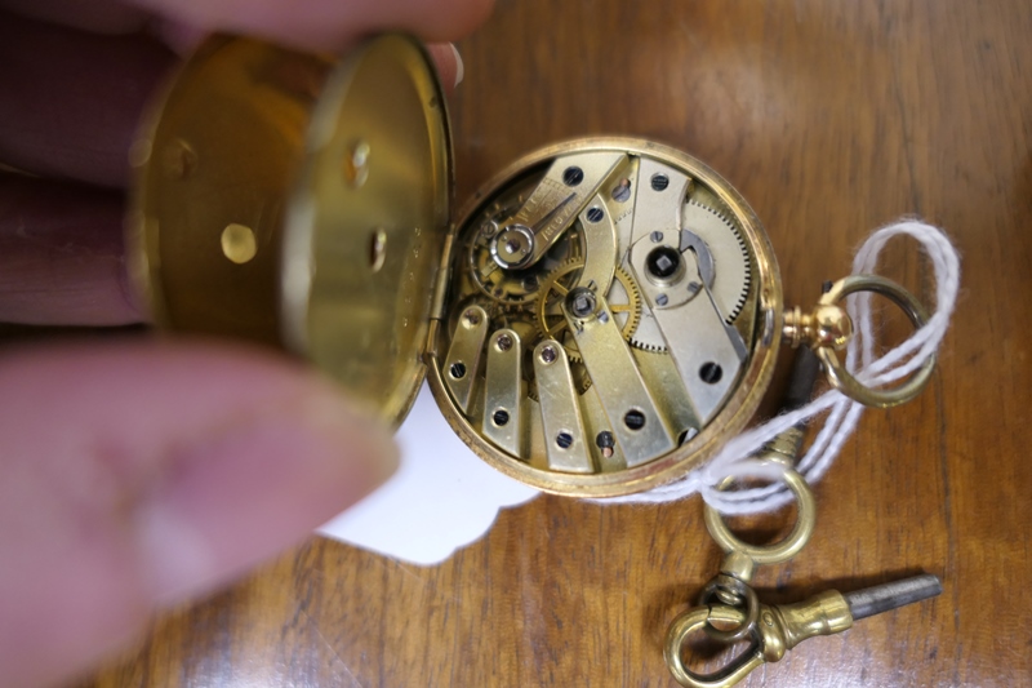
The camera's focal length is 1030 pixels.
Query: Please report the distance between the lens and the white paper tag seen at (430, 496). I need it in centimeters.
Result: 12 centimeters
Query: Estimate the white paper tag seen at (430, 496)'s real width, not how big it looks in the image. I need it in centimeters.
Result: 2 centimeters
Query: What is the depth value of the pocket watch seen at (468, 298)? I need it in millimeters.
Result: 110 millimeters
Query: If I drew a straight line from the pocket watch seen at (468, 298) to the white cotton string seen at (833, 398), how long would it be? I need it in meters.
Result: 0.04 meters
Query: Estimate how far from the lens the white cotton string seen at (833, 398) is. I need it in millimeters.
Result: 107 millimeters
